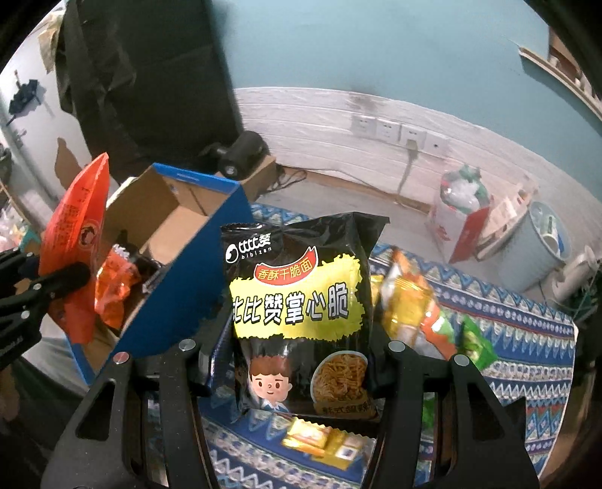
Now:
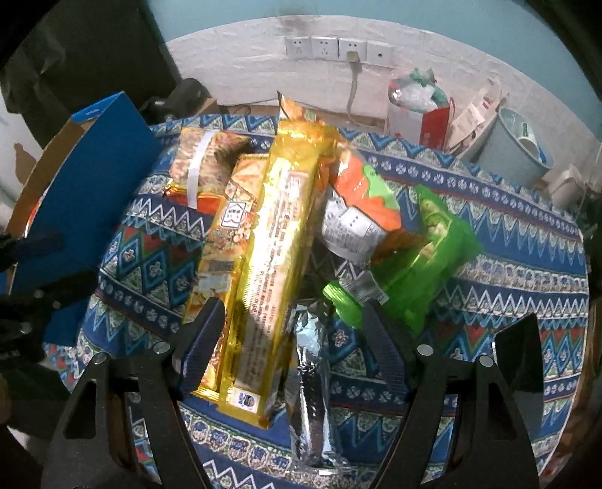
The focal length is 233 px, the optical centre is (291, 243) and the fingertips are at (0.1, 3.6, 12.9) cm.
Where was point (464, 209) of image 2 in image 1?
[490, 328]
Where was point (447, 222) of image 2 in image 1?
[479, 349]
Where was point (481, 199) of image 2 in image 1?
[503, 319]
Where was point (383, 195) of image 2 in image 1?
[448, 332]
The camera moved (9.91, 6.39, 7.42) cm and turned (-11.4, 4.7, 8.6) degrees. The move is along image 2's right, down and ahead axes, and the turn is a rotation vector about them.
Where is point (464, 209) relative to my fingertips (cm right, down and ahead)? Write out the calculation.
In image 1: (490, 328)
Lens distortion: too large to triangulate
Estimated depth ~ 18.5 cm
Right of the camera ~ 17.4 cm
Down from the camera ~ -3.4 cm
Offset = (right, down, depth) - fingertips = (17.4, -3.4, 18.5) - (0.1, 3.6, 12.9) = (17.3, -7.0, 5.6) cm
Would the fingertips close on that exact spot? no
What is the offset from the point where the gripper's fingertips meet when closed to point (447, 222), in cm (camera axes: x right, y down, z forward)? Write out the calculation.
In image 1: (479, 349)
Lens distortion: too large to triangulate
Estimated depth ~ 13.6 cm
Right of the camera ~ 10.9 cm
Down from the camera ~ -1.5 cm
Offset = (right, down, depth) - fingertips = (10.9, -1.5, 13.6) - (0.1, 3.6, 12.9) = (10.8, -5.1, 0.7) cm
Would the fingertips close on that exact spot? no
